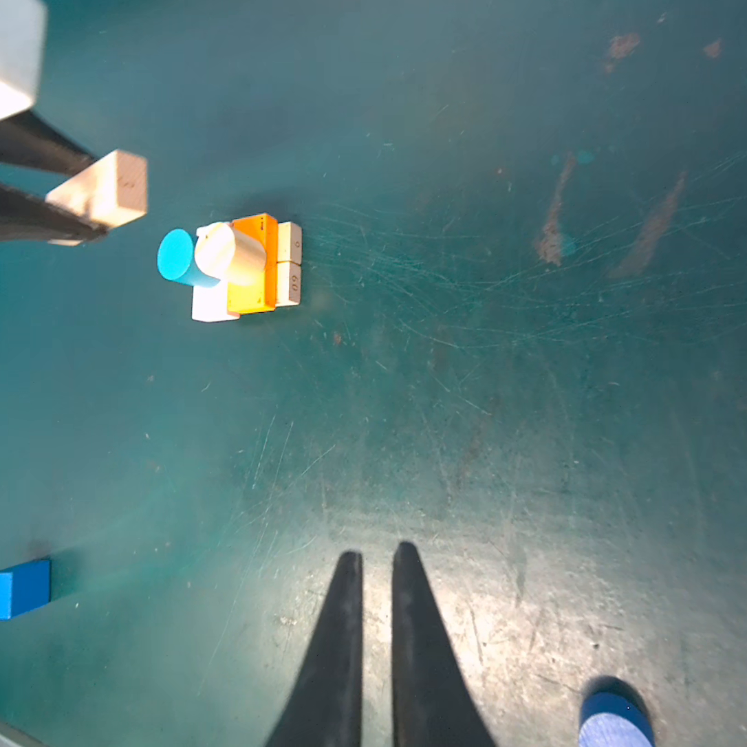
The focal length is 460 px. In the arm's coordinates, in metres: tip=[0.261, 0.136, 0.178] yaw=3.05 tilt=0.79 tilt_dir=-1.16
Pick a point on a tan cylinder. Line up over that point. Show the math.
Tan cylinder: at (228, 252)
Spot straight below the gripper: (499, 473)
Gap right in the picture ≈ -0.134 m
Gap up in the picture ≈ 0.113 m
Picture right, in the arm's axes = (cos(yaw), sin(yaw)) = (cos(3.05), sin(3.05)) = (-0.996, 0.091)
Picture up, in the arm's axes = (-sin(yaw), cos(yaw)) = (-0.091, -0.996)
Move = gap right · picture right + gap up · picture up = -0.134 · (-0.996, 0.091) + 0.113 · (-0.091, -0.996) = (0.123, -0.125) m
Target = tip + move = (0.261, 0.136) + (0.123, -0.125) = (0.384, 0.011) m
Distance to move = √(0.123² + (-0.125)²) = 0.175 m
Lined up already (within 0.02 m)? 0.175 ≥ 0.02, so no
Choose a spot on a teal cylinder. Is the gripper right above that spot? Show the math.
Teal cylinder: at (175, 255)
Spot straight below the gripper: (499, 473)
Gap right in the picture ≈ -0.175 m
Gap up in the picture ≈ 0.116 m
Picture right, in the arm's axes = (cos(yaw), sin(yaw)) = (cos(3.05), sin(3.05)) = (-0.996, 0.091)
Picture up, in the arm's axes = (-sin(yaw), cos(yaw)) = (-0.091, -0.996)
Move = gap right · picture right + gap up · picture up = -0.175 · (-0.996, 0.091) + 0.116 · (-0.091, -0.996) = (0.164, -0.131) m
Target = tip + move = (0.261, 0.136) + (0.164, -0.131) = (0.425, 0.005) m
Distance to move = √(0.164² + (-0.131)²) = 0.210 m
Lined up (within 0.02 m)? 0.210 ≥ 0.02, so no
